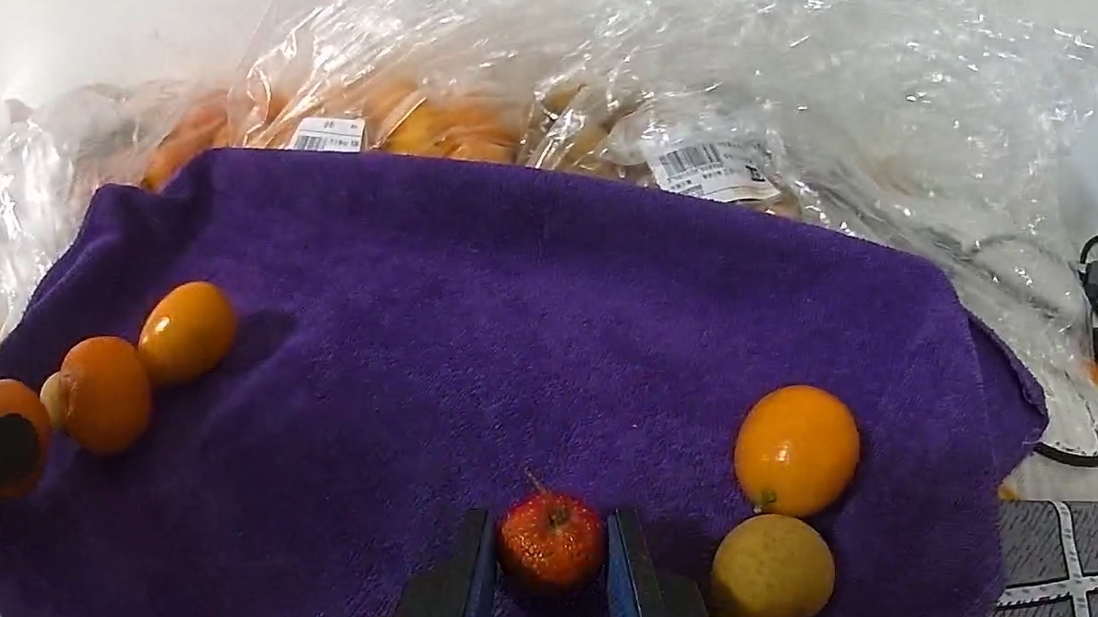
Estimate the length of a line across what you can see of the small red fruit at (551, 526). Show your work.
Real size ≈ 2.1 cm
Edges: (551, 490), (551, 592)
Size in the image = 592 - 490 = 102 px
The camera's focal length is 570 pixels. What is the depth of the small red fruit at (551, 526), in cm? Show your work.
Distance = focal length · real size / size in the image = 570 · 2.1 / 102 = 11.7 cm
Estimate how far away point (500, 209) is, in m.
0.198
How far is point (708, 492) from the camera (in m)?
0.141
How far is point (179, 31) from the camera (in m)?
0.312
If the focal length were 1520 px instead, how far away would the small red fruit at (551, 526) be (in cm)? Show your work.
Distance = focal length · real size / size in the image = 1520 · 2.1 / 102 = 31.3 cm
